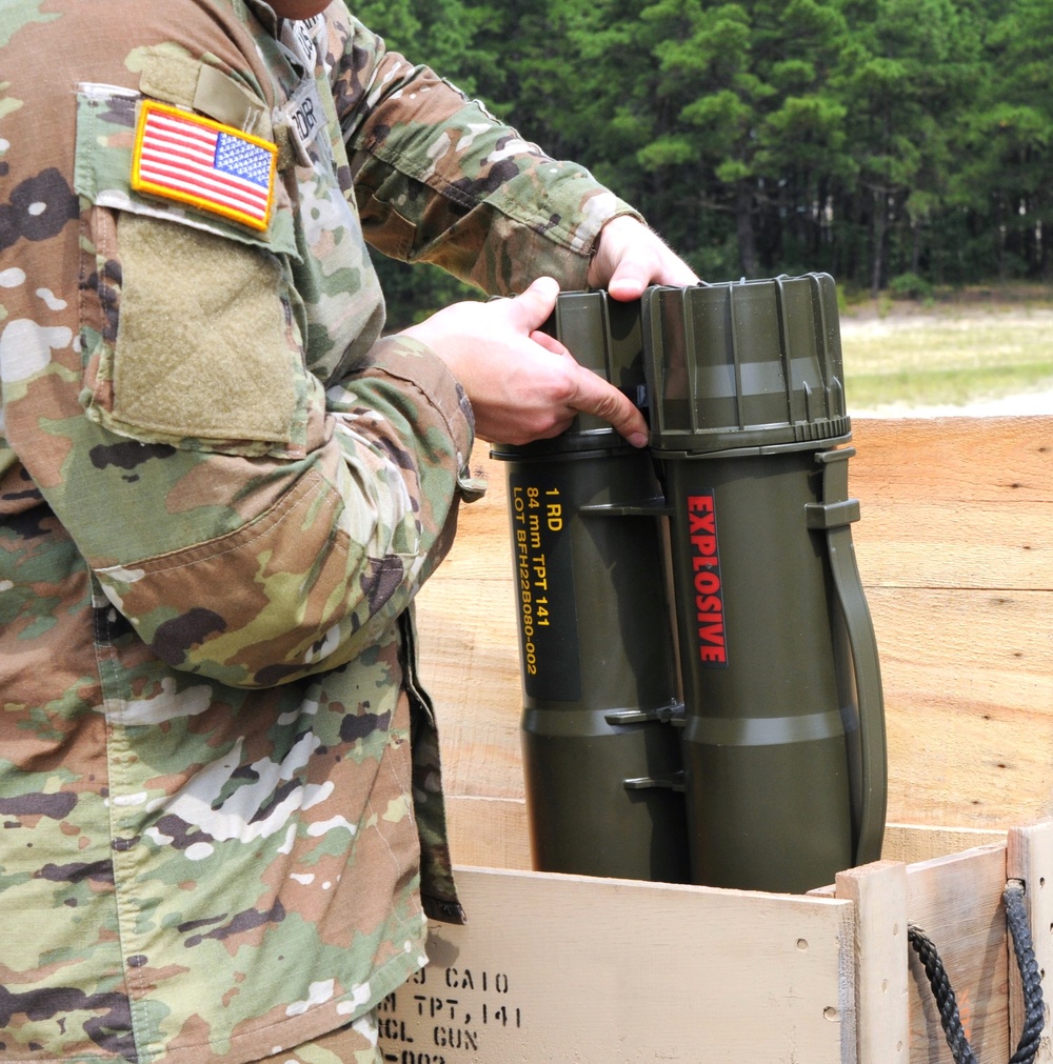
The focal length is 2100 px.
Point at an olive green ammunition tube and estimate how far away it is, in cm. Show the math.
Position in the image: (766, 581)
Opposite edges: (740, 283), (795, 891)
Span in pixels = √((795 - 740)² + (891 - 283)²) = 610 px
Actual span ≈ 41.0 cm
Depth = focal length × actual span / span in pixels = 2100 × 41.0 / 610 = 141.1 cm
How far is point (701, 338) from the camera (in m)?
1.39
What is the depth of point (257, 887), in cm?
121.9
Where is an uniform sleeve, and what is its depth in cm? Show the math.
Position in the image: (286, 526)
Opposite edges: (120, 609), (469, 438)
Span in pixels = √((469 - 120)² + (609 - 438)²) = 389 px
Actual span ≈ 21.2 cm
Depth = focal length × actual span / span in pixels = 2100 × 21.2 / 389 = 114.4 cm
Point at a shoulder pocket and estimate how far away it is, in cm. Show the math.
Position in the image: (184, 304)
Opposite edges: (82, 94), (255, 455)
Span in pixels = √((255 - 82)² + (455 - 94)²) = 400 px
Actual span ≈ 20.8 cm
Depth = focal length × actual span / span in pixels = 2100 × 20.8 / 400 = 109.2 cm
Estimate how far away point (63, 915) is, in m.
1.18
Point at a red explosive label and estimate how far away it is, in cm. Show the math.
Position in the image: (707, 581)
Opposite edges: (698, 496), (713, 666)
Span in pixels = √((713 - 698)² + (666 - 496)²) = 171 px
Actual span ≈ 11.5 cm
Depth = focal length × actual span / span in pixels = 2100 × 11.5 / 171 = 141.2 cm
